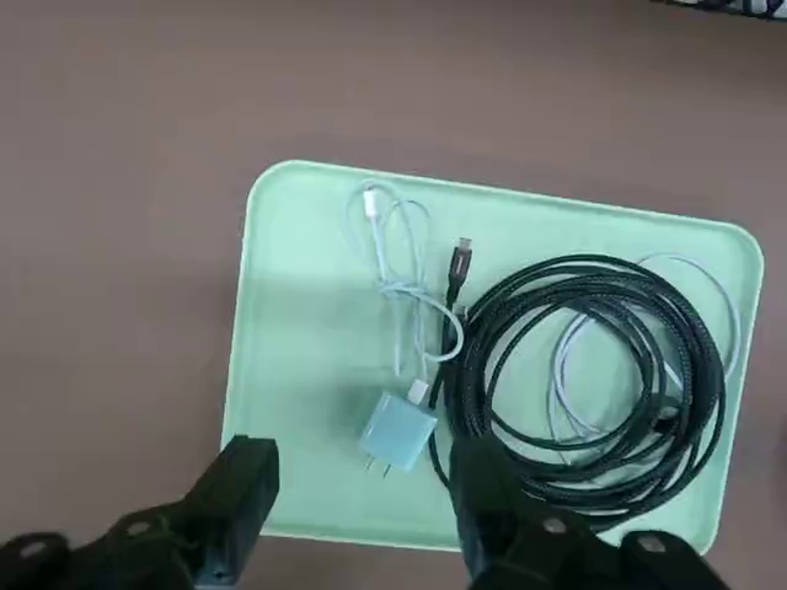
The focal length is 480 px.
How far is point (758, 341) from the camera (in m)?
0.366
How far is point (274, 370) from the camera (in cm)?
34.0
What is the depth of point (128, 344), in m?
0.332
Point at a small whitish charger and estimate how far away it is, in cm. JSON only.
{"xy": [400, 427], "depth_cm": 33.4}
